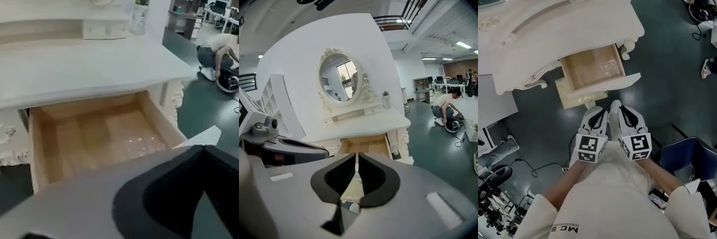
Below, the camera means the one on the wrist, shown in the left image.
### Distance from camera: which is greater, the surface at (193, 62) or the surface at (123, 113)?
surface at (193, 62)

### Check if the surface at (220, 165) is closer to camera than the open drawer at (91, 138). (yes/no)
yes

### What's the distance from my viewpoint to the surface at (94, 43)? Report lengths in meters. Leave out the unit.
0.569

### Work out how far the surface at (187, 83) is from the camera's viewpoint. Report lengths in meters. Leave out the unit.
1.741

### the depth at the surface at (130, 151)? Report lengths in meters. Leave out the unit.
0.435

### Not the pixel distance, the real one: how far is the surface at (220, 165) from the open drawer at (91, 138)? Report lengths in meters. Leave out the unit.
0.407

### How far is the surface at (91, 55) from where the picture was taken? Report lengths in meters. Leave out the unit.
0.505

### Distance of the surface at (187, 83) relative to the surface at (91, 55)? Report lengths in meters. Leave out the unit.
1.525

